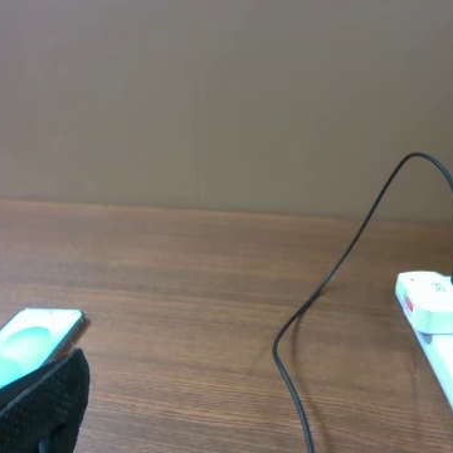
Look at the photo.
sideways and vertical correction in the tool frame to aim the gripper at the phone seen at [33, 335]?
Go 23.4 cm to the left and 17.6 cm down.

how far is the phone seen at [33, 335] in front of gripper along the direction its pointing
22.3 cm.

